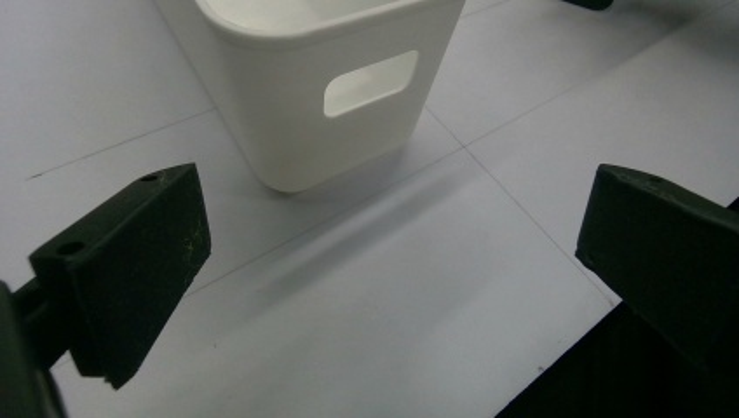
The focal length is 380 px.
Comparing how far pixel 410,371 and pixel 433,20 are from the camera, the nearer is pixel 433,20.
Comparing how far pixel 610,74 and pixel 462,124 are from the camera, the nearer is pixel 462,124.
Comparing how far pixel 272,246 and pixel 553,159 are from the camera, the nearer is pixel 272,246.
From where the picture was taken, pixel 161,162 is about 0.189 m away.
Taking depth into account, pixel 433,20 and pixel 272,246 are 0.114 m apart.
